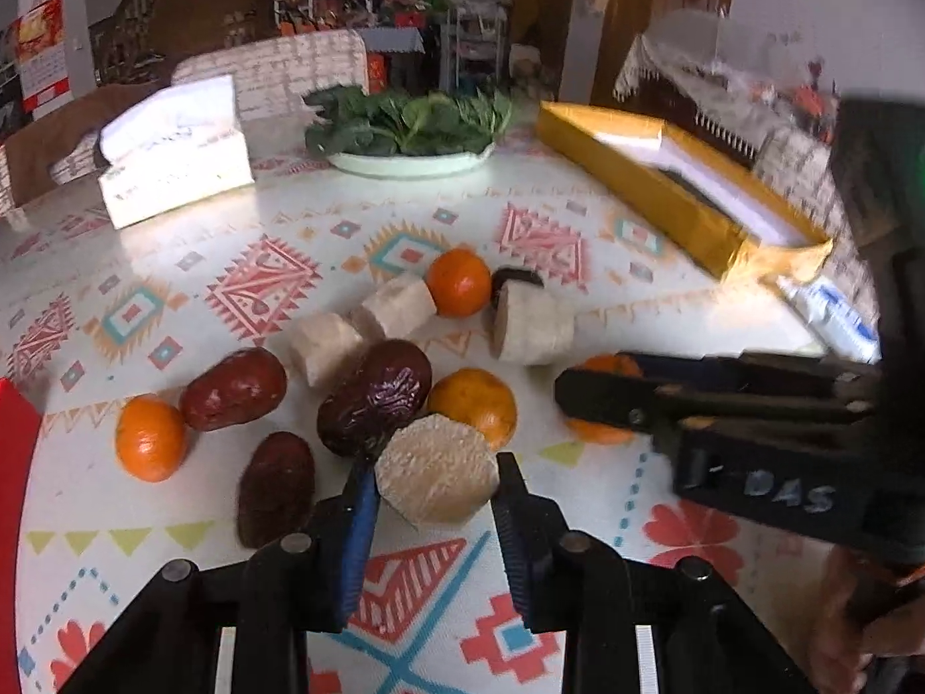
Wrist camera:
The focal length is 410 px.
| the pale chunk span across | 1.2 inches. |
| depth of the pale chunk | 4.1 inches. |
